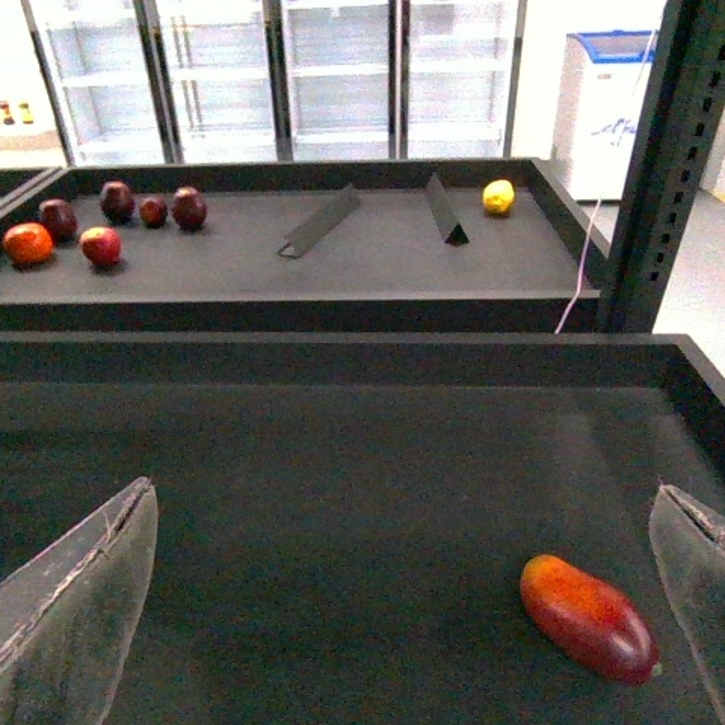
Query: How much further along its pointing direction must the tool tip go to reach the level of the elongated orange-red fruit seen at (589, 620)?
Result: 0.232 m
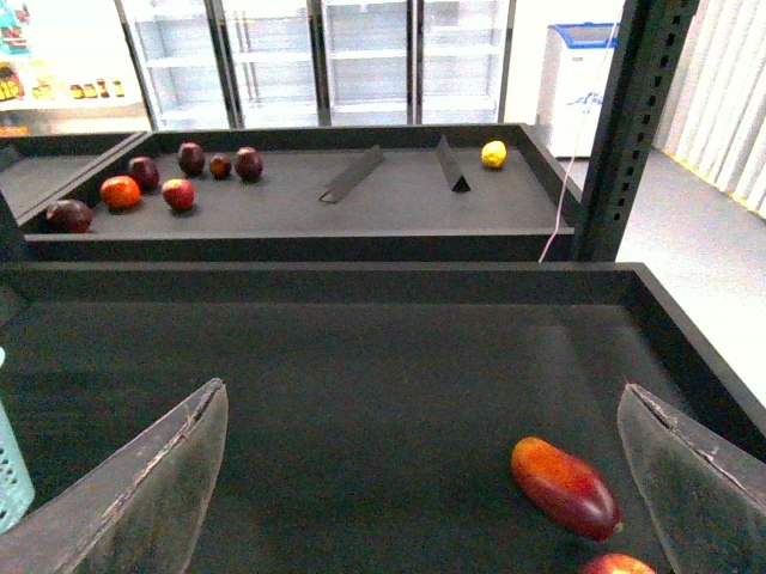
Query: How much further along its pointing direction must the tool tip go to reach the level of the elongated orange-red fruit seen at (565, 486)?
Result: 0.237 m
